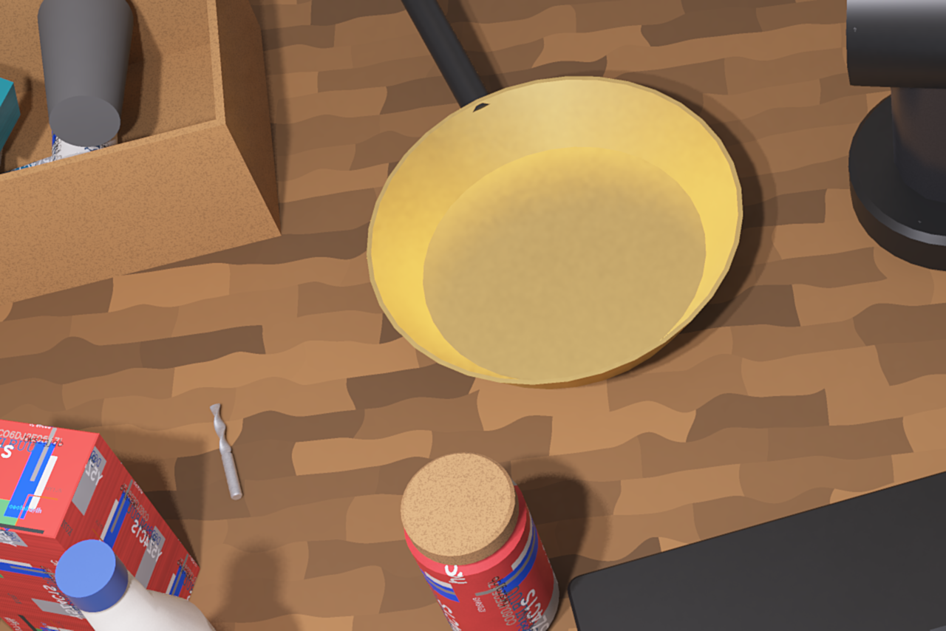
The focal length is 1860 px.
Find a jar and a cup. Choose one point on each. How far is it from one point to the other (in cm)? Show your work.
Jar: at (478, 546), depth: about 96.0 cm
Cup: at (85, 66), depth: about 125.3 cm
Difference in the image plane: about 39.0 cm
Depth difference = 125.3 - 96.0 = 29.3 cm
Straight-line distance = sqrt(difference in the image plane^2 + depth difference^2) = sqrt(39.0^2 + 29.3^2) = 48.8 cm
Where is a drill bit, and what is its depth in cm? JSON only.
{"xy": [226, 455], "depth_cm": 116.9}
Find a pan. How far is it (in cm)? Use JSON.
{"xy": [550, 224], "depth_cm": 122.0}
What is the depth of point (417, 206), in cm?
123.0
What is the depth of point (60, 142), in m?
1.295
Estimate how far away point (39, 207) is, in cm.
121.1
